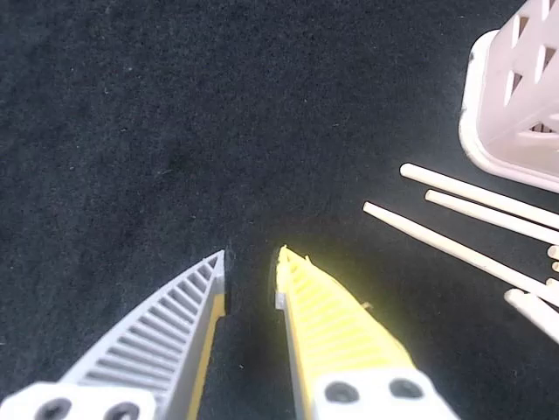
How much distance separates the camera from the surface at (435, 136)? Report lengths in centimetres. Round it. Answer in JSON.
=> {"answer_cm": 17}
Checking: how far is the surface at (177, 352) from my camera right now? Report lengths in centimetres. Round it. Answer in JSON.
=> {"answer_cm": 9}
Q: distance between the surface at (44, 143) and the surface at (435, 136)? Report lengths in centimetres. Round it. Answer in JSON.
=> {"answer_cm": 16}
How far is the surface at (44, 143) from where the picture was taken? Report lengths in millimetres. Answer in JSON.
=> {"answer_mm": 158}
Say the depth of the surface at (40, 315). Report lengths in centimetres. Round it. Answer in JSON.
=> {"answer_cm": 14}
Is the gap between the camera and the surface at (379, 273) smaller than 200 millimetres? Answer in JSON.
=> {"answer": true}
